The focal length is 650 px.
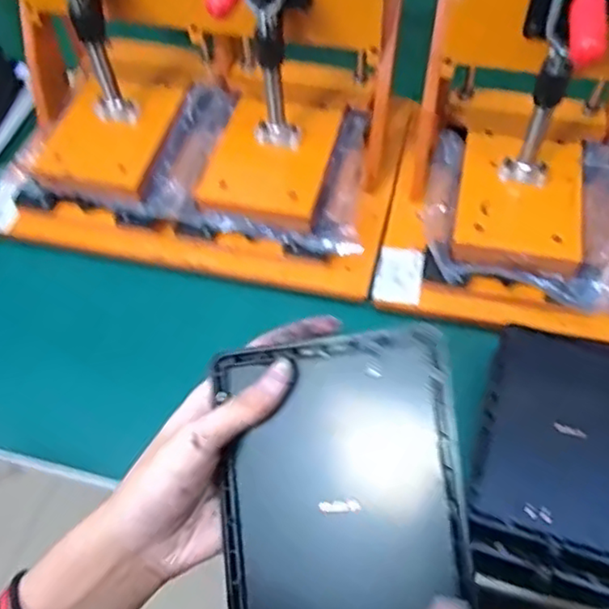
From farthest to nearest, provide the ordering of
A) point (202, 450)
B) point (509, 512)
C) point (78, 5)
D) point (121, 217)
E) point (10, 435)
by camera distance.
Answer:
point (10, 435) → point (121, 217) → point (78, 5) → point (509, 512) → point (202, 450)

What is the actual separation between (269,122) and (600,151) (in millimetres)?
301

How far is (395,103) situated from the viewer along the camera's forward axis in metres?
0.671

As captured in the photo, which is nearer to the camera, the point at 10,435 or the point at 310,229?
the point at 310,229

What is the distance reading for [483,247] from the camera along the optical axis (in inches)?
20.96

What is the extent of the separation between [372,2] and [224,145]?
181mm

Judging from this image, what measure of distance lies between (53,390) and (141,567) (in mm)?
445

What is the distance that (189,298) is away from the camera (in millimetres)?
718

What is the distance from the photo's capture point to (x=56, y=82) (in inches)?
25.82

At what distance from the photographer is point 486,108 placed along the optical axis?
61.5 centimetres

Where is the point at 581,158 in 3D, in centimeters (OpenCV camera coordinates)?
(24.9, -13.1, 57.6)

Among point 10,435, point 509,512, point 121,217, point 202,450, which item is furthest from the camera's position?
point 10,435

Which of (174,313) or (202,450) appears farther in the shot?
(174,313)

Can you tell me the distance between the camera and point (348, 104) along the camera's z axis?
632mm

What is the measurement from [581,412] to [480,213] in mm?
184

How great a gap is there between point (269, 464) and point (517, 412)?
0.211m

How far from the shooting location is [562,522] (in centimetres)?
42.1

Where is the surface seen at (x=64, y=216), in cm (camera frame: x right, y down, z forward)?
(-22.6, -8.3, 62.0)

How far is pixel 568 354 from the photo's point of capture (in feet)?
1.630

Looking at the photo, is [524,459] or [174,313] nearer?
[524,459]

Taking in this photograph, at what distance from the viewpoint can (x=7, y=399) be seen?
2.297 feet

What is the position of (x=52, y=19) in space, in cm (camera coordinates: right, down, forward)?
(-23.6, -26.9, 61.8)

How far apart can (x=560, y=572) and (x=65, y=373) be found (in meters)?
0.528
